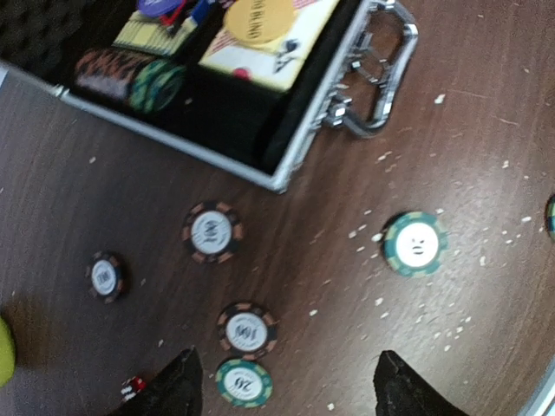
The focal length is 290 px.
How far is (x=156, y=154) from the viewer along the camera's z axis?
199 mm

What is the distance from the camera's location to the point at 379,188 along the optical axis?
0.174m

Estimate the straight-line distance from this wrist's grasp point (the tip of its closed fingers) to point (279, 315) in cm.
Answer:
8.8

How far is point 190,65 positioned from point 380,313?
206 millimetres

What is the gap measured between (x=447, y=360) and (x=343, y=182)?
0.461ft

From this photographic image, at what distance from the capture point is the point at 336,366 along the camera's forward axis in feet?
0.567

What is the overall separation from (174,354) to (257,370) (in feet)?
0.214

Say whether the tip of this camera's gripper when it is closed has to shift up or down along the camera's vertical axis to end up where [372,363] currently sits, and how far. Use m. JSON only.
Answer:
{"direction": "down", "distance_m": 0.043}

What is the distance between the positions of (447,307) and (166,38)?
0.270 m

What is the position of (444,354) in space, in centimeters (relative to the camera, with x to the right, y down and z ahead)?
(10.7, 9.2, 16.1)

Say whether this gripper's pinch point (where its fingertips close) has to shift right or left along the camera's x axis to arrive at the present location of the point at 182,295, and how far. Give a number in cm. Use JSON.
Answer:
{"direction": "left", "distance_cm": 7.3}

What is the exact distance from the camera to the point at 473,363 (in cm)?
15.7

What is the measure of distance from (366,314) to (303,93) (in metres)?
0.137

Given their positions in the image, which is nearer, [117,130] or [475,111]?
[475,111]

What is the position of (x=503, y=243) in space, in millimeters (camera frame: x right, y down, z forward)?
(147, 18, 158)

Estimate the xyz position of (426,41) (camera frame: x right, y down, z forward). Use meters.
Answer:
(0.104, -0.129, 0.171)

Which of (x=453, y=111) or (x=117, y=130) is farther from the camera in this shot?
(x=117, y=130)

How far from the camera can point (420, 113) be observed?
0.561 feet

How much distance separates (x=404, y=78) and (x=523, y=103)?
3.90 inches

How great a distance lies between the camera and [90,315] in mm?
204

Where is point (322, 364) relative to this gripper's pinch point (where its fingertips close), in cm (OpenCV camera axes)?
(2.3, 4.4, 8.1)

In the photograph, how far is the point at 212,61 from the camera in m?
0.168

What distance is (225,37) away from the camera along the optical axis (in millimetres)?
167

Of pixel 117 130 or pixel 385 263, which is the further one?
pixel 117 130

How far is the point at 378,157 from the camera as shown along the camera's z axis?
174 mm
